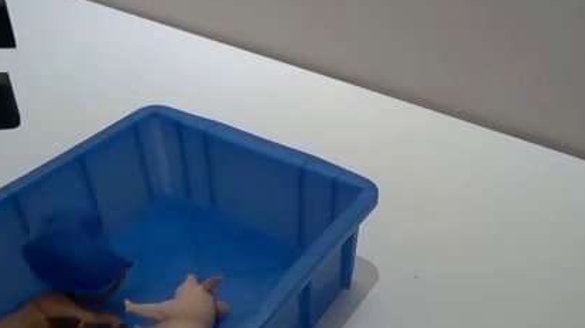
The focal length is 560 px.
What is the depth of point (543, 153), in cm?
50.5
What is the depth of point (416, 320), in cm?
34.9
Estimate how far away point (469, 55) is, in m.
0.510
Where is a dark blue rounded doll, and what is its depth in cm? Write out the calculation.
Position in the image: (68, 252)
Endpoints: (42, 220), (113, 291)
Size in the image = √((113 - 42)² + (291 - 220)²) = 100 px
Physical size ≈ 5.8 cm
Distance = focal length · physical size / size in the image = 560 · 5.8 / 100 = 32.5 cm
